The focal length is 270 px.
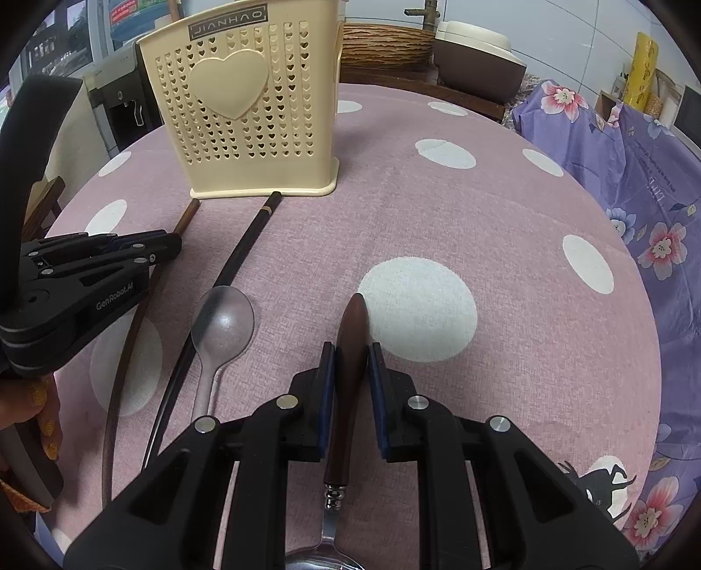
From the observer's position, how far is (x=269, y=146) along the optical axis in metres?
0.170

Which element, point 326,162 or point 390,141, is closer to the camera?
point 326,162

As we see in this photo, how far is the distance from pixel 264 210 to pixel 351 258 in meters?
0.076

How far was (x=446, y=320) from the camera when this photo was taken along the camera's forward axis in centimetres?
14.5

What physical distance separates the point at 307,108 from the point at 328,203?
0.075 m

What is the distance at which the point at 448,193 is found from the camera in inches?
8.53

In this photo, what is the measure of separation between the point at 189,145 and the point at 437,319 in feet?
0.713

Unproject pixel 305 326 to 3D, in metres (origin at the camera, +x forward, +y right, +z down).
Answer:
(0.141, -0.025, 0.023)

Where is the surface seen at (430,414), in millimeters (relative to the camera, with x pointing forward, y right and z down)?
(72, 24, 40)

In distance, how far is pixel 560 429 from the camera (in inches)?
4.04

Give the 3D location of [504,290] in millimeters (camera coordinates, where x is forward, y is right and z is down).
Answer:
(158, 102, 5)

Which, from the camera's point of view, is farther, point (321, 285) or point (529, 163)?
point (529, 163)

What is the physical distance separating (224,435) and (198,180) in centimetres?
20.6

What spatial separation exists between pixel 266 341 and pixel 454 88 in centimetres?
69.1

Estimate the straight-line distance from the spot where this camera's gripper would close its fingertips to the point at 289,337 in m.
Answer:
0.035

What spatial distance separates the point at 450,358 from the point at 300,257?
10.8 cm

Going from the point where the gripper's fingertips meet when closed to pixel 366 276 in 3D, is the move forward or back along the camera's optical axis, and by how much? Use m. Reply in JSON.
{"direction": "forward", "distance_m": 0.032}

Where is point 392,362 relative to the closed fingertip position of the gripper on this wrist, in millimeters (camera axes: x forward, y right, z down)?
(1, 20, 3)

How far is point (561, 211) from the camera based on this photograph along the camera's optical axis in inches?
8.72

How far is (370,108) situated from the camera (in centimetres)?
34.1

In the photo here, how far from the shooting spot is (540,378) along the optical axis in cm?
12.2

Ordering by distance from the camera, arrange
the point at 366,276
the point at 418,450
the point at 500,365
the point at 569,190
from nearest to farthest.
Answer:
the point at 418,450, the point at 500,365, the point at 366,276, the point at 569,190

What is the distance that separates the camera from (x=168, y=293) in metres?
0.149

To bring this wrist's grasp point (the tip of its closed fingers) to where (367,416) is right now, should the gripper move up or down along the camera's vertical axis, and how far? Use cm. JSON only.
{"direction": "down", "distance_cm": 2.6}

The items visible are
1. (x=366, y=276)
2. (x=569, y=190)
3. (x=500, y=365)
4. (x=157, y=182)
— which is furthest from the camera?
(x=569, y=190)

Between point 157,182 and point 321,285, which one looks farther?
point 157,182

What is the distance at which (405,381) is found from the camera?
0.096 metres
